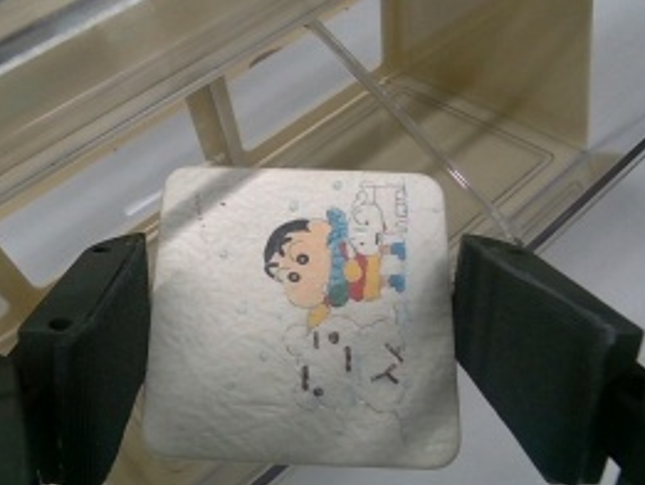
Exceeds 70 millimeters in width: the square white card? (Y/N) -> N
Estimate the distance between the camera and the square white card. Use mm. -> ~90 millimeters
